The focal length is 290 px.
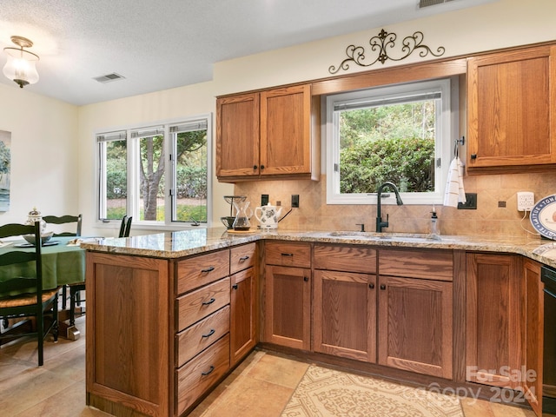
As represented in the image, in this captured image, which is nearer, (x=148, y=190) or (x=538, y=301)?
(x=538, y=301)

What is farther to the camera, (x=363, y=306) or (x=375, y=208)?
(x=375, y=208)

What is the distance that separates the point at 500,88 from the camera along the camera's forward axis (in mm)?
2047

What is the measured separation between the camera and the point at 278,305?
89.5 inches

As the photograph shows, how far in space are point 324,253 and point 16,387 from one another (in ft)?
7.07

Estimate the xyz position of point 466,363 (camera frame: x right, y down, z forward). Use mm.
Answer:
(1155, 948, 1798)

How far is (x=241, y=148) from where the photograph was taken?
2.82 meters

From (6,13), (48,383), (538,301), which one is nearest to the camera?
(538,301)

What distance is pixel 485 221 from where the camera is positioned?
2.29 m

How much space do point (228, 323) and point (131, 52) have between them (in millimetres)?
2686

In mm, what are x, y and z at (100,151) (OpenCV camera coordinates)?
(-2600, -833, 4305)

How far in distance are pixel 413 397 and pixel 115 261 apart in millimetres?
1924

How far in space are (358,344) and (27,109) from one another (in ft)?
15.4

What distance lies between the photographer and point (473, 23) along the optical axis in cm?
215

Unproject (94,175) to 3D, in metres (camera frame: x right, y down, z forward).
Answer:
(-2.68, -0.49, 4.30)

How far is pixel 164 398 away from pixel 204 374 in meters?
0.26

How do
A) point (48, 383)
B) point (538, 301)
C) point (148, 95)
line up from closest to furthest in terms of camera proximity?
point (538, 301)
point (48, 383)
point (148, 95)

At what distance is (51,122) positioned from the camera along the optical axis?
4.04 m

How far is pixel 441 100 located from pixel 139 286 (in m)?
2.62

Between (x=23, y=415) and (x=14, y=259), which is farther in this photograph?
(x=14, y=259)

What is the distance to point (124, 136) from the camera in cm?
410

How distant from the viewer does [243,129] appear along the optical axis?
2.81 m

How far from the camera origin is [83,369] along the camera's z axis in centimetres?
207
